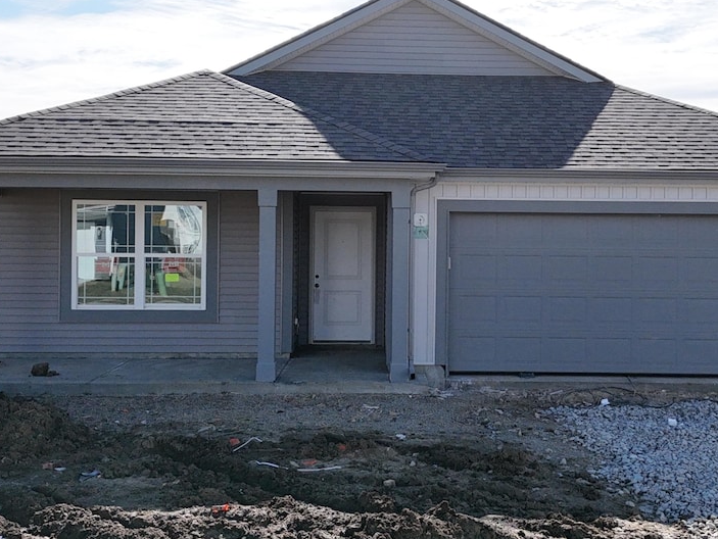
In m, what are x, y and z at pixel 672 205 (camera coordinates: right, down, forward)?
(4.13, -0.84, 11.69)

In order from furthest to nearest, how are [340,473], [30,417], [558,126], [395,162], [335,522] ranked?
1. [558,126]
2. [395,162]
3. [30,417]
4. [340,473]
5. [335,522]

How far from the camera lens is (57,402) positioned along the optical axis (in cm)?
1073

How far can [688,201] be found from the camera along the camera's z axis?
11.7 m

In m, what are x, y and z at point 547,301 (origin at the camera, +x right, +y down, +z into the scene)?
(2.50, 0.43, 11.88)

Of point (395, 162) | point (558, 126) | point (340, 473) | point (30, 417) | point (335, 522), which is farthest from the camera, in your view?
point (558, 126)

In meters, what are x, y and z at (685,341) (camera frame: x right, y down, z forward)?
(4.33, 0.95, 11.79)

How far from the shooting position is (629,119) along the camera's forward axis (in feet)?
44.1

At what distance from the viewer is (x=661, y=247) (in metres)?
11.8

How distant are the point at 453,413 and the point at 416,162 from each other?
3093 mm

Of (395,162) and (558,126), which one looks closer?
(395,162)

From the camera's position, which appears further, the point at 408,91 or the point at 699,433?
the point at 408,91

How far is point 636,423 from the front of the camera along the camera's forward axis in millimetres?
9762

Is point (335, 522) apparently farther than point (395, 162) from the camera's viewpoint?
No

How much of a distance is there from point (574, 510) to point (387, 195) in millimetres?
7439

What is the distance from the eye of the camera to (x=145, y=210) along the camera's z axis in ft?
43.4

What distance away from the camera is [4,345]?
13.4m

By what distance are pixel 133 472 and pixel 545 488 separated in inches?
135

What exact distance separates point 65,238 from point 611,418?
8019 mm

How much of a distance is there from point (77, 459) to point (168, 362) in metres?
4.84

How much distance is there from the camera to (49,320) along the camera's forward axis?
13376 millimetres

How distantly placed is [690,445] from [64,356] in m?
8.75

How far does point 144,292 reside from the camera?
13320 millimetres
